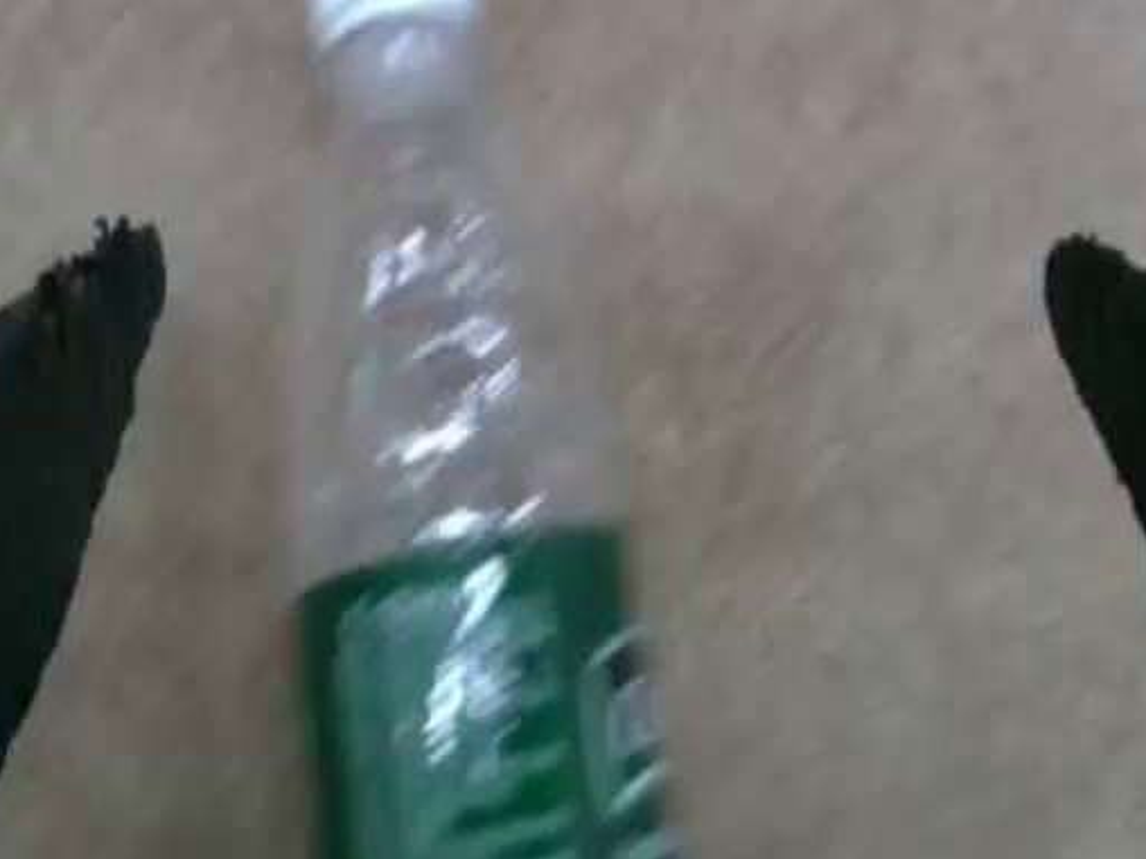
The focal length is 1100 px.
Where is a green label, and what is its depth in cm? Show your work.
Position in the image: (488, 749)
Endpoints: (316, 779), (660, 750)
Size in pixels = sqrt((660 - 316)^2 + (779 - 750)^2) = 345 px
Real size: about 5.4 cm
Depth = focal length * real size / size in pixels = 1100 * 5.4 / 345 = 17.2 cm
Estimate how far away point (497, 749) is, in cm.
16.4
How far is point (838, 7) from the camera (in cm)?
28.7
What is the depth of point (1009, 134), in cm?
29.7
